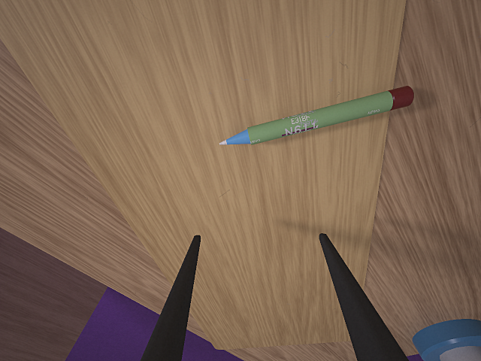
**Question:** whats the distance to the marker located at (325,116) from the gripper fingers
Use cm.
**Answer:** 8.6 centimeters from the fingertips.

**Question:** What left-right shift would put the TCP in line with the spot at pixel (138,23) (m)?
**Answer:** About 0.066 meters to the left, I think.

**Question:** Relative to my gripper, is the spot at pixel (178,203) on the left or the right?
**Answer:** Left, I think.

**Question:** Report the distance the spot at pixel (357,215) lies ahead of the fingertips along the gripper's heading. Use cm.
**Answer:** About 3.0 centimeters.

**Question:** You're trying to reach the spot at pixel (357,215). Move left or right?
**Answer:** I'm going with right.

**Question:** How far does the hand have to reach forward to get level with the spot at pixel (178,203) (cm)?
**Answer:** 3.3 centimeters ahead.

